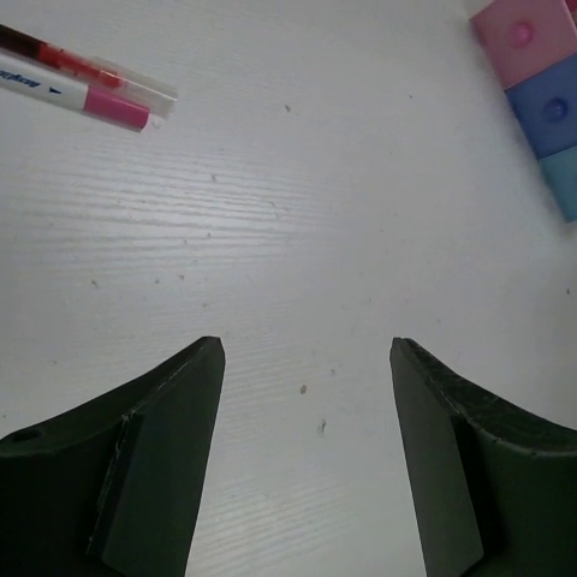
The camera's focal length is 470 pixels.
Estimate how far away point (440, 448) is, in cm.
8.8
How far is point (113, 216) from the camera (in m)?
0.24
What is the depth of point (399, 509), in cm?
31.6
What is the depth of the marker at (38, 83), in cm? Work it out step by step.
True size ≈ 1.5 cm
Edges: (34, 98), (44, 68)
Apparent size = √((44 − 34)² + (98 − 68)²) = 32 px
Depth = focal length × true size ÷ apparent size = 470 × 1.5 ÷ 32 = 22.0 cm
